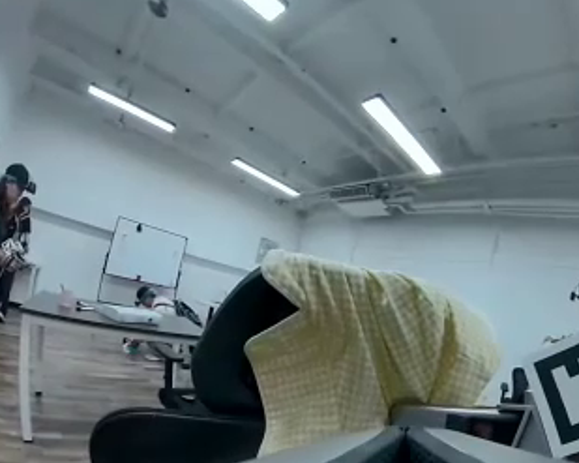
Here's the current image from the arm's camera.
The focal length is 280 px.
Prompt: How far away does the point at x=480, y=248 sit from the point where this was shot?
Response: Approx. 345.9 centimeters

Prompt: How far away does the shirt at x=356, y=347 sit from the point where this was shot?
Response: Approx. 20.7 centimeters

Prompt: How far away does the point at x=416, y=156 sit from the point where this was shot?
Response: Approx. 296.0 centimeters

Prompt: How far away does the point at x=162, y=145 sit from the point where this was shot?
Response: Approx. 527.6 centimeters

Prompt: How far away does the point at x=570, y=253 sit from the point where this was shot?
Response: Approx. 241.8 centimeters

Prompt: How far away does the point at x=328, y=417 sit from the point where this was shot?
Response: Approx. 19.7 centimeters

